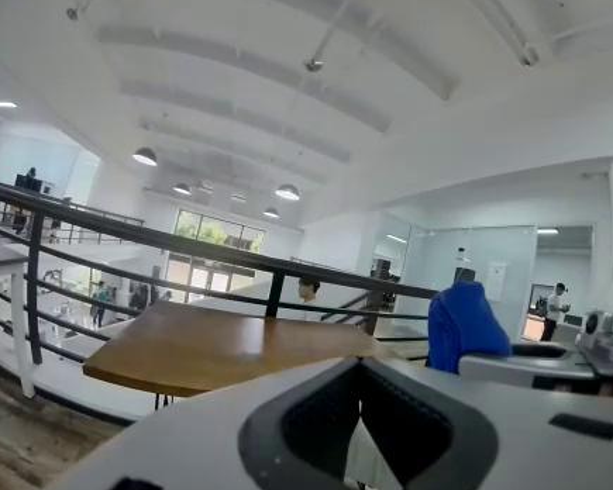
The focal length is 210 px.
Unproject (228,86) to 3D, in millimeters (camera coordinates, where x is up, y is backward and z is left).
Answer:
(2673, -3201, 1420)

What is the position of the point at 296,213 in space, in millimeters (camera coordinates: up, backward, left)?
(883, -5972, 284)

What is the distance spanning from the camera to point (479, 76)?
5.292 ft

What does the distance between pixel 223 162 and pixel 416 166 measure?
476.4cm

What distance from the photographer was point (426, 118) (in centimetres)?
250.1

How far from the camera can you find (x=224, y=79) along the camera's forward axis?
10.044 feet

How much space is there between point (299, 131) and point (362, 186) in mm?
1703

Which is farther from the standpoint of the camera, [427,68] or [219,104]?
[219,104]

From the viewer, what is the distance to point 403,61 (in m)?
1.90

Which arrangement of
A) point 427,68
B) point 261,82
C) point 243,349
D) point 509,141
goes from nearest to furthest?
point 243,349, point 509,141, point 427,68, point 261,82

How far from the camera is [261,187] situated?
5890mm

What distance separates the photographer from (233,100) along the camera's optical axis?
352.3 cm

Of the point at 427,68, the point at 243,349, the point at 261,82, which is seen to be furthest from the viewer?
the point at 261,82

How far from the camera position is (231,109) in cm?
374.2

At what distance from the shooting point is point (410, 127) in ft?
9.20

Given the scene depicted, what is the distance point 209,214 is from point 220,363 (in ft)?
19.38

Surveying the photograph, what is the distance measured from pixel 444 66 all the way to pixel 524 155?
159.7 centimetres

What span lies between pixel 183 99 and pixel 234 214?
301.6 centimetres

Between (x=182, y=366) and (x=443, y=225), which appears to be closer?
(x=182, y=366)

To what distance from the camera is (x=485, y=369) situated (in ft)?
0.34

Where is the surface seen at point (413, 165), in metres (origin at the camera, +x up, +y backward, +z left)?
(1.105, -2.539, -1.403)

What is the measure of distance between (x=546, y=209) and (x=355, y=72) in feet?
11.10
